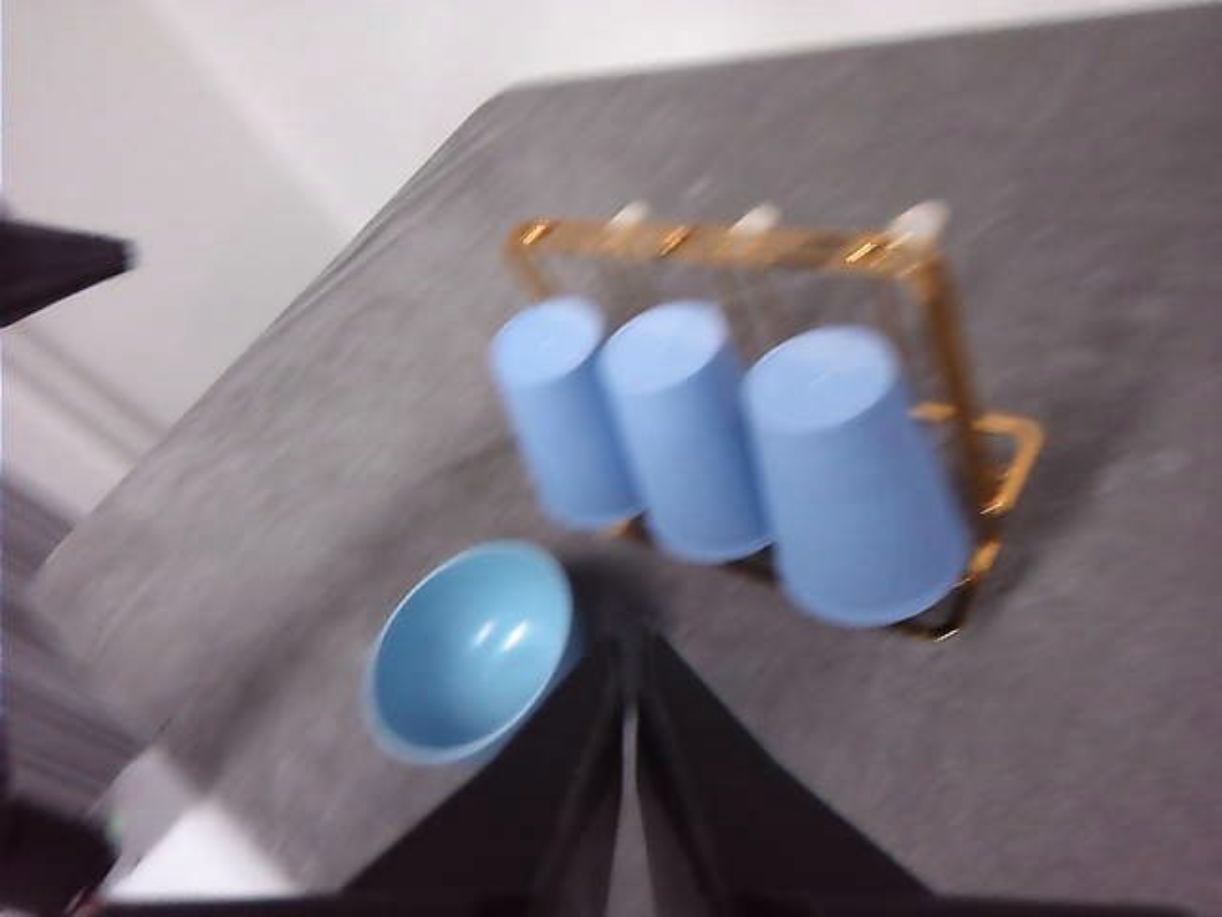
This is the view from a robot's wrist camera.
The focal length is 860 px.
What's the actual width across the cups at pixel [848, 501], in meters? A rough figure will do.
Maybe 0.07 m.
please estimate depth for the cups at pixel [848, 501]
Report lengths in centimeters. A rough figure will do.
I'd say 32 cm.
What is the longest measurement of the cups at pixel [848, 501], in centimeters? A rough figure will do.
12 cm, roughly.
